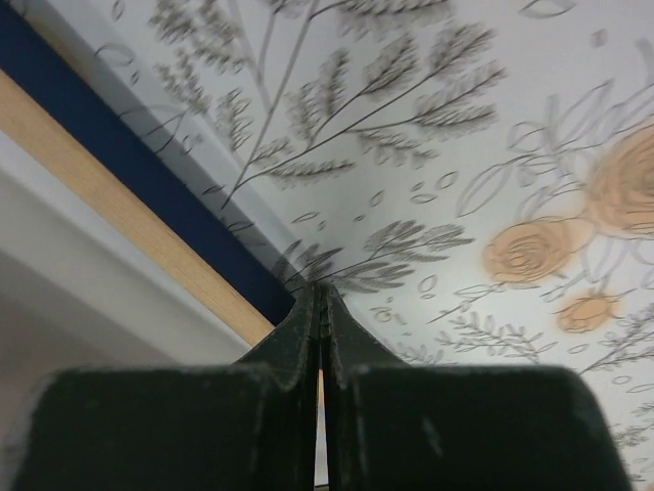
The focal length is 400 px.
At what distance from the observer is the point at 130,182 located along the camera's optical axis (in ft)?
0.376

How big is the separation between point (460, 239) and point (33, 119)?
125mm

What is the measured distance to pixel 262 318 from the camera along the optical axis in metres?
0.140

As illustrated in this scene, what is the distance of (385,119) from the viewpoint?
0.109 metres

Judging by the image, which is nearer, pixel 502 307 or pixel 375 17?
pixel 375 17

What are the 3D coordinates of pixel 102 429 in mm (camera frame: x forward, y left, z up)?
(31, 18, -14)

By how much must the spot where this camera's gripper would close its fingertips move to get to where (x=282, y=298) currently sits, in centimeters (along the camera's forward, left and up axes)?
(0.0, 1.4, -0.1)

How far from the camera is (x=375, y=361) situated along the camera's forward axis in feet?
0.265

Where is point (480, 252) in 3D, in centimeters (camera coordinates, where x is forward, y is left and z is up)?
(13.4, -5.2, -0.2)

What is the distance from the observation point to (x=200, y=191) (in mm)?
129

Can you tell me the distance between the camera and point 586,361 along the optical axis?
0.162 m

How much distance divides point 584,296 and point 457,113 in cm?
8.5

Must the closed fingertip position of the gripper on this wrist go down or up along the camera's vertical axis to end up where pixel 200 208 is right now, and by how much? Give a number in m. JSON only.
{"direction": "up", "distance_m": 0.030}

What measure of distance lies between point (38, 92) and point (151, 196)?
3.7 cm

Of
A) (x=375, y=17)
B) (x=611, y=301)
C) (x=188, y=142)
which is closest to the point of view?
(x=375, y=17)

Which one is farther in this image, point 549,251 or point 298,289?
point 298,289

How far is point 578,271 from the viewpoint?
0.441 ft

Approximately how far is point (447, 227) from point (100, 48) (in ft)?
0.365

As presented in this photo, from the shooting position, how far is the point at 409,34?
0.096 m

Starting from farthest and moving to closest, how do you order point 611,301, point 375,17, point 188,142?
point 611,301 → point 188,142 → point 375,17

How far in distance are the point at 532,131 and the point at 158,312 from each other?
0.149 metres

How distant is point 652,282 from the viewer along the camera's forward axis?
0.441 ft

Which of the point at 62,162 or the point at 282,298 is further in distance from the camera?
the point at 282,298

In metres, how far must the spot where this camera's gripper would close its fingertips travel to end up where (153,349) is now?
0.084

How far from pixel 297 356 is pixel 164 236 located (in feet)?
0.201

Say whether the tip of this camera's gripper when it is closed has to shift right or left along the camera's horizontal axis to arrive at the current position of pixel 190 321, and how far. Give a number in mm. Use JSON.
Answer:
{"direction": "left", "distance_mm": 54}

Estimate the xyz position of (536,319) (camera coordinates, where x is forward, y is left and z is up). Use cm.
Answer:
(15.0, -8.0, -2.7)
